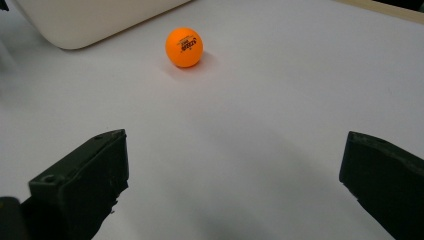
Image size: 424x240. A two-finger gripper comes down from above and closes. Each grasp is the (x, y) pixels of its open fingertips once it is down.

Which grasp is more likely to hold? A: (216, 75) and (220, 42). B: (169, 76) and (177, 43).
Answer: B

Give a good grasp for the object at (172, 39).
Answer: [[158, 57], [214, 60]]

